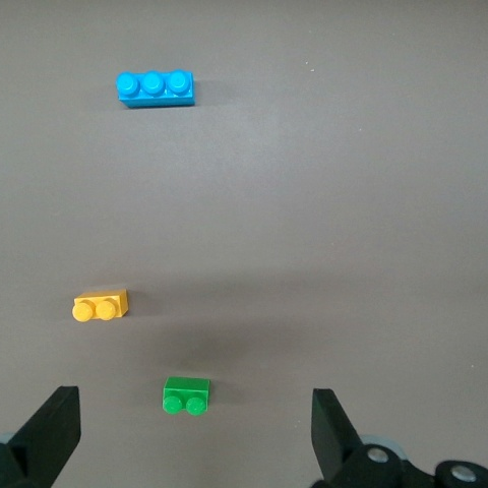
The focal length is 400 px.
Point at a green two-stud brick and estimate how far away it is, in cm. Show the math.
Position in the image: (185, 395)
Opposite edges: (163, 395), (209, 397)
Apparent span = sqrt((209 - 163)**2 + (397 - 395)**2) = 46 px
Actual span ~ 6.4 cm
Distance = focal length * actual span / apparent span = 400 * 6.4 / 46 = 55.7 cm
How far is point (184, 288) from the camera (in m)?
0.57
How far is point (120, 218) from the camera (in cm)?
55.7
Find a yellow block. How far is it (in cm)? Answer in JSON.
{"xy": [100, 304], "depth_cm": 51.4}
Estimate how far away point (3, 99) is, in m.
0.54
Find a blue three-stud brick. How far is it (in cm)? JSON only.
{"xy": [157, 87], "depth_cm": 49.3}
